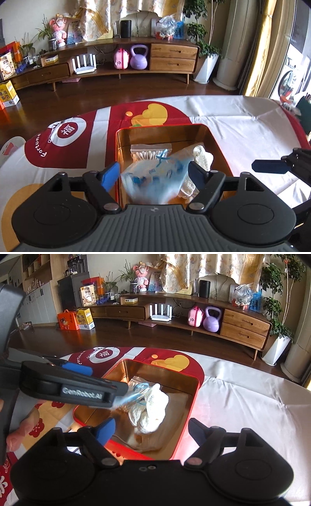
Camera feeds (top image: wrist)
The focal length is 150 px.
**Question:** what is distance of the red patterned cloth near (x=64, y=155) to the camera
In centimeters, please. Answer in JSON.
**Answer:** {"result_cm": 27.1}

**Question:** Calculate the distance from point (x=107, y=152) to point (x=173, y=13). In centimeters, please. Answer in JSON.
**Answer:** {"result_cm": 156.3}

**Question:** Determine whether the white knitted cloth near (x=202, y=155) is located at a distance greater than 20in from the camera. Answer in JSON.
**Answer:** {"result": false}

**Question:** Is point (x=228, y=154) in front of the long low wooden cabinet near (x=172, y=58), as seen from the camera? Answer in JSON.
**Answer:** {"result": true}

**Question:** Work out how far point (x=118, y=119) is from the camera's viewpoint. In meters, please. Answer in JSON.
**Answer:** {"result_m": 0.366}

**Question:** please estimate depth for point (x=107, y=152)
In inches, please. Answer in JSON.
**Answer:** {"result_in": 11.4}

